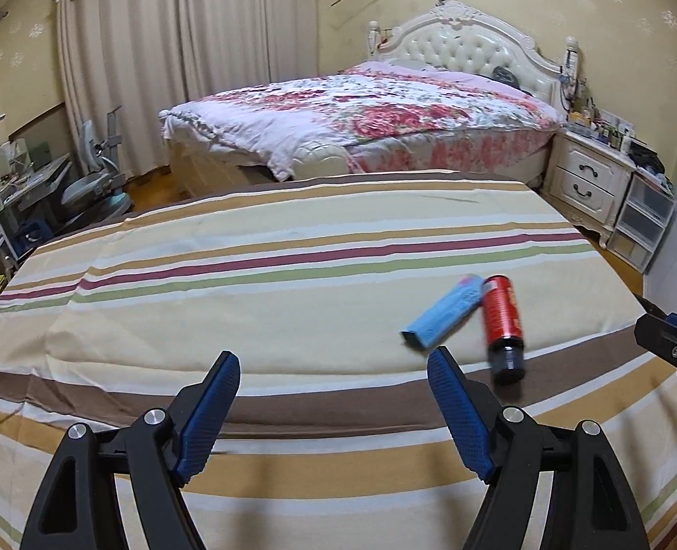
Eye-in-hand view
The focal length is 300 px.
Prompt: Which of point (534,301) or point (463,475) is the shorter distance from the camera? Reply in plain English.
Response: point (463,475)

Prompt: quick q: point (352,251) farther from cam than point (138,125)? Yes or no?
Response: no

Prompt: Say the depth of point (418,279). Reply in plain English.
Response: 8.4 inches from the camera.

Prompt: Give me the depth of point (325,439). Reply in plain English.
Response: Estimated at 5.2 inches.

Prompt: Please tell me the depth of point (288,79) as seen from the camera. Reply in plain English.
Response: Looks like 98.8 inches.

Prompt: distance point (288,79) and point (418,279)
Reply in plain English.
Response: My estimate is 120.8 inches.

